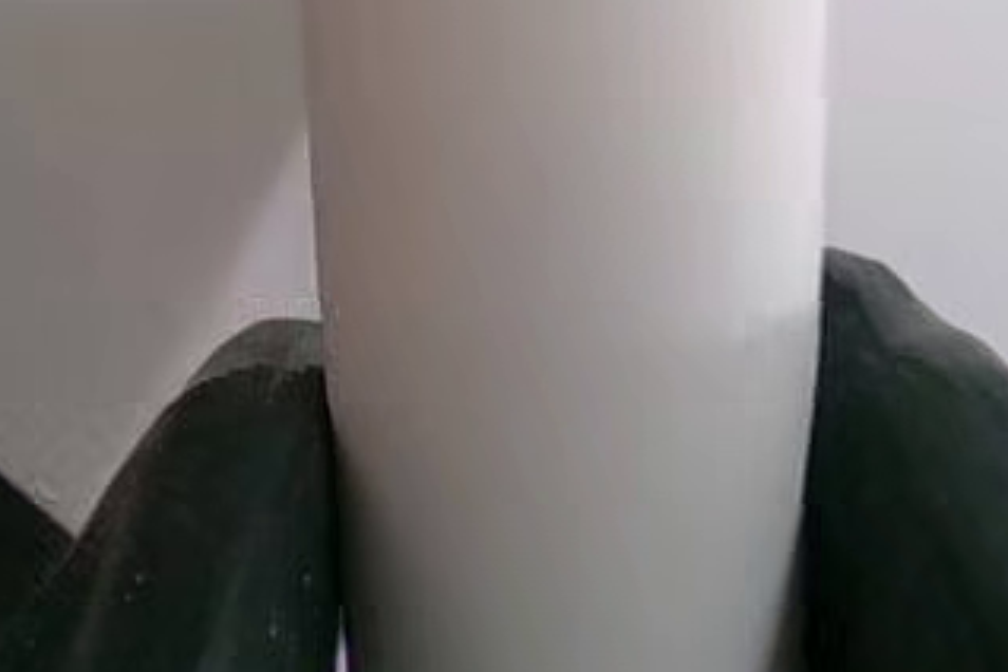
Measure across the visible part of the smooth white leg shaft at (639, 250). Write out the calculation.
Physical size ≈ 2.9 cm
Endpoints: (321, 250), (819, 250)
Size in pixels = 819 - 321 = 498 px
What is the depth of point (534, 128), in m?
0.068
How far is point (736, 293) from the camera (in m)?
0.070
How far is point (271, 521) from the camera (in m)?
0.070
